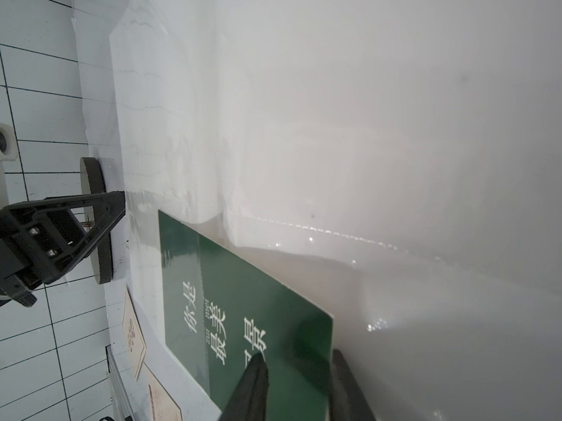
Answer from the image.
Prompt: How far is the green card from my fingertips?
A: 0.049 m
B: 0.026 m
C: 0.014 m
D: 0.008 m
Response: A

